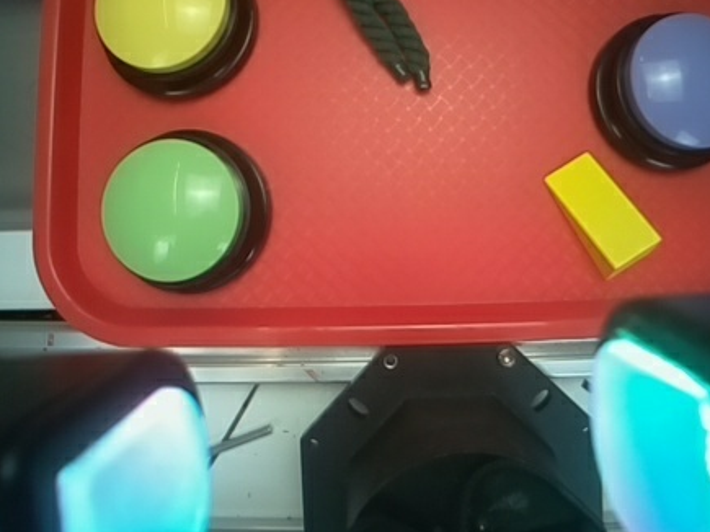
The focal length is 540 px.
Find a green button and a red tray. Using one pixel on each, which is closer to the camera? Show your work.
Green button: at (172, 214), depth ≈ 25.8 cm
Red tray: at (421, 230), depth ≈ 29.4 cm
Comparison: 25.8 < 29.4
Closer to the camera: green button
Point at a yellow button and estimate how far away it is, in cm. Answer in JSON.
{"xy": [160, 7], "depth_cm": 26.7}
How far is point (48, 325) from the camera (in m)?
0.289
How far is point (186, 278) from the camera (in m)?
0.261
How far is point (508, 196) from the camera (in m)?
0.297
